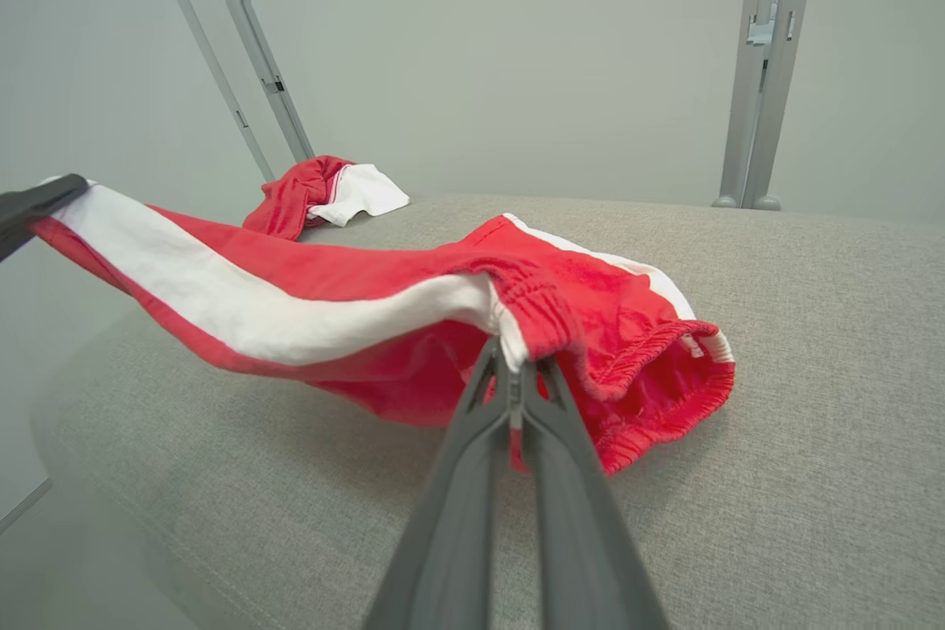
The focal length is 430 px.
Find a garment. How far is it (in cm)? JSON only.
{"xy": [374, 333], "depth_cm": 14.5}
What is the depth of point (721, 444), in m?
0.22
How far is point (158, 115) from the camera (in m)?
0.76
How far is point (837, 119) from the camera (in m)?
0.56
